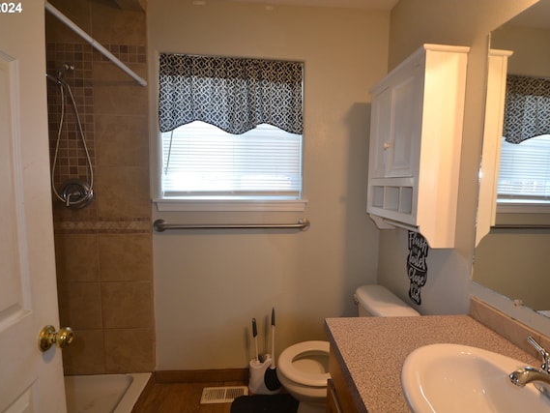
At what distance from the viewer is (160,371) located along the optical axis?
6.19 feet

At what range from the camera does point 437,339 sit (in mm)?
874

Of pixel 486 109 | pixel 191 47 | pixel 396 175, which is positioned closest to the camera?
pixel 486 109

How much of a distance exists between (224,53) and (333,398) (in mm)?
1859

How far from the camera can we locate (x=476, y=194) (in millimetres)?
1005

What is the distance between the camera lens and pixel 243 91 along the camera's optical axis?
175 cm

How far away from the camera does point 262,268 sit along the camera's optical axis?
1.86 m

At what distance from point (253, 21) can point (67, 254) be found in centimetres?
186

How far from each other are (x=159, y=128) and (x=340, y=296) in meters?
1.62

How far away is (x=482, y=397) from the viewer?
0.71 metres

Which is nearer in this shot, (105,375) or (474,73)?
(474,73)

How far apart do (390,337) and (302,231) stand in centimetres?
100

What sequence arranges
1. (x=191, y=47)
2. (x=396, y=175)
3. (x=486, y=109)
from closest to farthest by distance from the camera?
(x=486, y=109), (x=396, y=175), (x=191, y=47)

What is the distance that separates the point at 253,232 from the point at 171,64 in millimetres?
1161

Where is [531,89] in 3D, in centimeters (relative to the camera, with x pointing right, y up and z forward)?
(79, 36, 81)

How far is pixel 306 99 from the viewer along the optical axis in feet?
5.78

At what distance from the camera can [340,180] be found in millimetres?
1830

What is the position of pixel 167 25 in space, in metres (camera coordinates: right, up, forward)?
(-0.64, 1.09, 1.69)

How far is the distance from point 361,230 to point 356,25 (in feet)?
4.35

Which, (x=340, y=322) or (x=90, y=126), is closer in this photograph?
(x=340, y=322)

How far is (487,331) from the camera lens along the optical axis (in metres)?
0.92

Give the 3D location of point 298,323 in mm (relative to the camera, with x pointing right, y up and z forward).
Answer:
(166, -810, 1904)

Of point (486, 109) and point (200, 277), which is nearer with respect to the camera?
point (486, 109)
